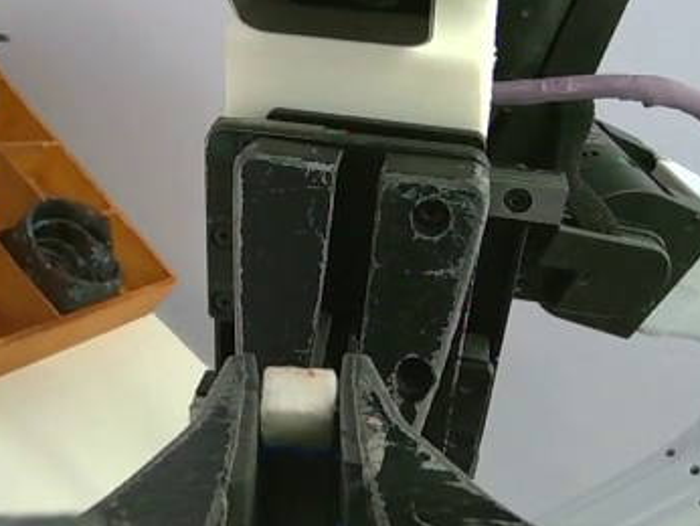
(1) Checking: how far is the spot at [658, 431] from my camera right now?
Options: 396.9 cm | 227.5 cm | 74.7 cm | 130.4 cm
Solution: 74.7 cm
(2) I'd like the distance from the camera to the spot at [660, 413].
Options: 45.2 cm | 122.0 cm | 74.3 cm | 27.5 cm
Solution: 74.3 cm
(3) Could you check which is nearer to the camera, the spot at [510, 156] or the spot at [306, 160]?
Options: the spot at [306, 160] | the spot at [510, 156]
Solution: the spot at [306, 160]
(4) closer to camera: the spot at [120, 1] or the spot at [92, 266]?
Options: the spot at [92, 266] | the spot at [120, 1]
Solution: the spot at [92, 266]
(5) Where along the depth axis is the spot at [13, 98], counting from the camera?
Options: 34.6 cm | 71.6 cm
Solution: 71.6 cm
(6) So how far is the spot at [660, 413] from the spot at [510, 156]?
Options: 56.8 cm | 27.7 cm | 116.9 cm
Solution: 56.8 cm
